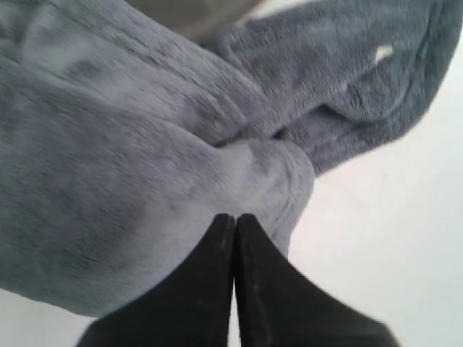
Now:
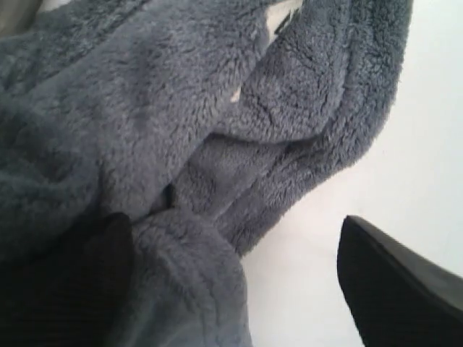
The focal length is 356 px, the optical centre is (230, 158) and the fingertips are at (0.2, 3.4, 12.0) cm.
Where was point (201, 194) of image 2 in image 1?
[300, 136]
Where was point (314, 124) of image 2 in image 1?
[383, 112]
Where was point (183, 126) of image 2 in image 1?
[317, 92]
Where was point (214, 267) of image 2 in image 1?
[304, 173]
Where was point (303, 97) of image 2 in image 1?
[381, 96]
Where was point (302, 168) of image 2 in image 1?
[360, 140]
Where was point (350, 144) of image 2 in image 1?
[397, 129]
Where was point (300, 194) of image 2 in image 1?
[353, 155]
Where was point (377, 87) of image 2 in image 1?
[421, 101]
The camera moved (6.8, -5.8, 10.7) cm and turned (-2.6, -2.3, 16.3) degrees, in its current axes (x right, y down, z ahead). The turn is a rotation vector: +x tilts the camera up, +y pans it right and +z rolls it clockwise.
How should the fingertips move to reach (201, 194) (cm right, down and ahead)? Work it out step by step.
Match in image 1: (300, 136)
Lens distortion: small
With the camera's turn undone = (300, 136) rotated by (2.6, 2.3, -16.3) degrees = (304, 99)
Disparity in x = 304 - 201 = 103 px
Pixels from centre = 304 - 230 = 74 px
Depth = (focal length * move right - pixels from centre * move ahead) / disparity = (356 * 6.8 - 74 * 10.7) / 103 = (2420.8 - 791.8) / 103 = 1629 / 103 = 15.8 cm
Right of the camera = (x - centre x) * depth / focal length = (201 - 230) * 15.8 / 356 = -1.3 cm
Down from the camera = (y - centre y) * depth / focal length = (194 - 158) * 15.8 / 356 = 1.6 cm
Offset = (right, down, depth) - fingertips = (-1.3, 1.6, 15.8) - (0.2, 3.4, 12.0) = (-1.5, -1.8, 3.8) cm
Between the fingers? no
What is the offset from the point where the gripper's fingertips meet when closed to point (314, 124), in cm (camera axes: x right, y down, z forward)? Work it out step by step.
Match in image 1: (383, 112)
Lens distortion: small
With the camera's turn undone = (383, 112) rotated by (2.6, 2.3, -16.3) degrees = (380, 50)
Disparity in y = 50 - 124 = -74 px
Pixels from centre = 50 - 158 = -108 px
Depth = (focal length * move down - pixels from centre * move ahead) / disparity = (356 * (-5.8) - (-108) * 10.7) / (-74) = (-2064.8 - (-1155.6)) / (-74) = -909.2 / (-74) = 12.3 cm
Right of the camera = (x - centre x) * depth / focal length = (314 - 230) * 12.3 / 356 = 2.9 cm
Down from the camera = (y - centre y) * depth / focal length = (124 - 158) * 12.3 / 356 = -1.2 cm
Offset = (right, down, depth) - fingertips = (2.9, -1.2, 12.3) - (0.2, 3.4, 12.0) = (2.7, -4.6, 0.3) cm
Between the fingers? no
